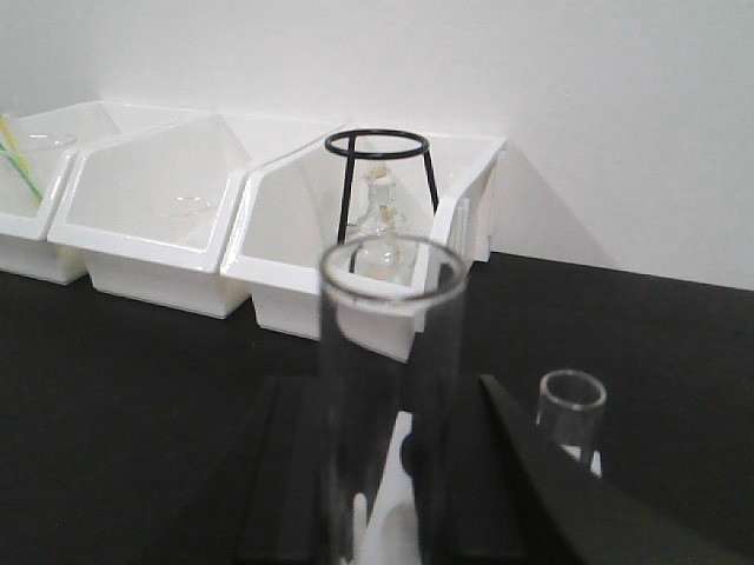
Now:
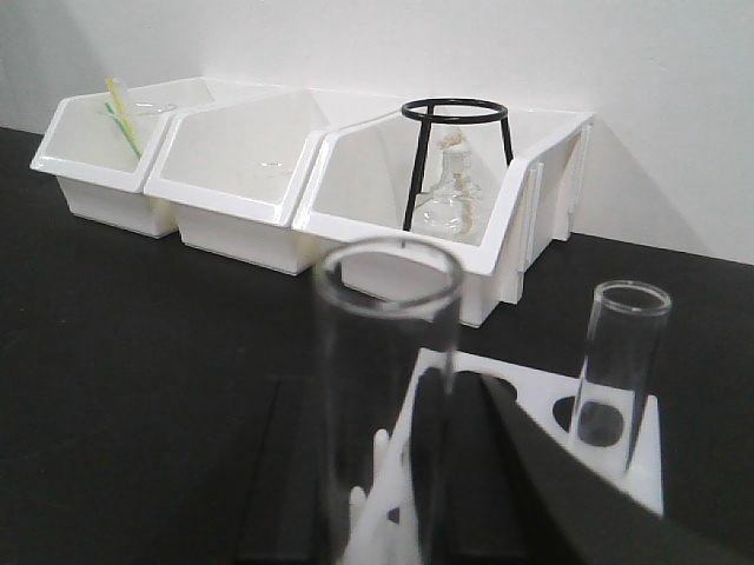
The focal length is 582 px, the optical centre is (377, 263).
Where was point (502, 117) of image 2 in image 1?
[424, 150]
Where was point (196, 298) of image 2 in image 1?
[118, 354]
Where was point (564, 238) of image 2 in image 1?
[485, 259]
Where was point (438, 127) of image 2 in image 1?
[363, 162]
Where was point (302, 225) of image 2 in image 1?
[230, 270]
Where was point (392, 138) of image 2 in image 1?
[315, 170]
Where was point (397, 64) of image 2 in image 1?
[312, 90]
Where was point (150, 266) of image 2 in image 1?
[61, 319]
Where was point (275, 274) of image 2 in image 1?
[201, 319]
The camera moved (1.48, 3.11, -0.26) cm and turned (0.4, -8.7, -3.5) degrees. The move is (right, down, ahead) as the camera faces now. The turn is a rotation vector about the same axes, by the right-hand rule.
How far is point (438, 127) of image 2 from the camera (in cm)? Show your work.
Match in image 1: (363, 162)
Lens distortion: small
Without the rotation = (363, 162) rotated by (-0.4, 8.7, 3.5) degrees = (458, 167)
Parallax in y = 167 - 127 = 40 px
Pixels from centre = 167 - 263 = -96 px
Depth = (focal length × move down - pixels from centre × move ahead) / parallax = (582 × 3.11 - (-96) × (-0.26)) / 40 = (1810.02 - 24.96) / 40 = 1785.06 / 40 = 44.6 cm
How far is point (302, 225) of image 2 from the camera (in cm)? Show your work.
Match in image 1: (230, 270)
Lens distortion: small
Without the rotation = (230, 270) rotated by (-0.4, 8.7, 3.5) degrees = (321, 268)
Parallax in y = 268 - 225 = 43 px
Pixels from centre = 268 - 263 = 5 px
Depth = (focal length × move down - pixels from centre × move ahead) / parallax = (582 × 3.11 - 5 × (-0.26)) / 43 = (1810.02 - (-1.3)) / 43 = 1811.32 / 43 = 42.1 cm
